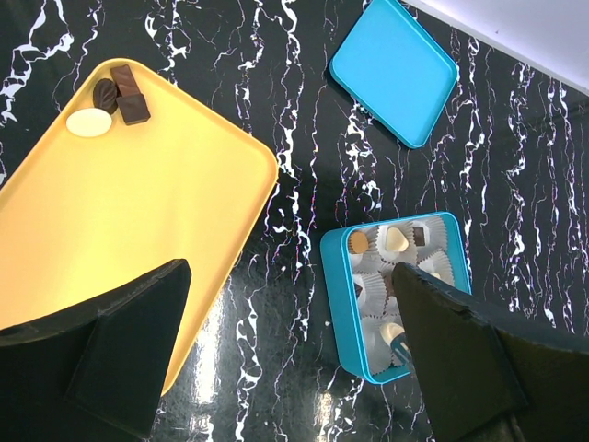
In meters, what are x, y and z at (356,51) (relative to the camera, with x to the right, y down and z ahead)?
(0.087, -0.249, 0.513)

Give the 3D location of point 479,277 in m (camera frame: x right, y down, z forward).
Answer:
(0.291, 0.085, 0.567)

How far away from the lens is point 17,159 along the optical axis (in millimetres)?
335

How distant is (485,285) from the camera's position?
571 mm

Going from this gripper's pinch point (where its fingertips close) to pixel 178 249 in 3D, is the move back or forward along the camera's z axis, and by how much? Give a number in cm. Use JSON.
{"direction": "forward", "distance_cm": 23.4}

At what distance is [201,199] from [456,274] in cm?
35.8

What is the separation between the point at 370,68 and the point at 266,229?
0.946 feet

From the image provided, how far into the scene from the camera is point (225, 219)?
40.9cm

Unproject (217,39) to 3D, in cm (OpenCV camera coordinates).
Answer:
(-9.5, -22.4, 43.2)

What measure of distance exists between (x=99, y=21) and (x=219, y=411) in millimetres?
437

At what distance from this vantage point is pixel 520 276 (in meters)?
0.609

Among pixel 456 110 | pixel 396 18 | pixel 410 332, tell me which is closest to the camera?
pixel 410 332

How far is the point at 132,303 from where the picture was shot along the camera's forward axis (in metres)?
0.098

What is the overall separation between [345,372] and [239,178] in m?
0.275

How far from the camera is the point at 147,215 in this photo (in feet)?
1.230

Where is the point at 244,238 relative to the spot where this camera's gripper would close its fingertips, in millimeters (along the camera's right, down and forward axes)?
(-56, -4, 259)

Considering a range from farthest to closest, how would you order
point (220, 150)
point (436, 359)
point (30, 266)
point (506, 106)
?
point (506, 106) > point (220, 150) > point (30, 266) > point (436, 359)

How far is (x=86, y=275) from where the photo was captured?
1.135 feet

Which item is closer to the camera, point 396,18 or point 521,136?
point 396,18

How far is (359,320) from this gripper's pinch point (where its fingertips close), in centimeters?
27.7

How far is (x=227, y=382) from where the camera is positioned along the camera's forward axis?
1.286ft

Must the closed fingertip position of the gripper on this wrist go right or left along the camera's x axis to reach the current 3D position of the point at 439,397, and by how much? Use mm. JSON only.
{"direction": "right", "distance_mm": 44}

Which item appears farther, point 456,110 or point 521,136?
point 521,136

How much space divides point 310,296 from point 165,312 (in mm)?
332

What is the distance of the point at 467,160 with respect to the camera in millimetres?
586

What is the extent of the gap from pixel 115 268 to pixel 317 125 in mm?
297

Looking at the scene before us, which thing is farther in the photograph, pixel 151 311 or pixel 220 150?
pixel 220 150
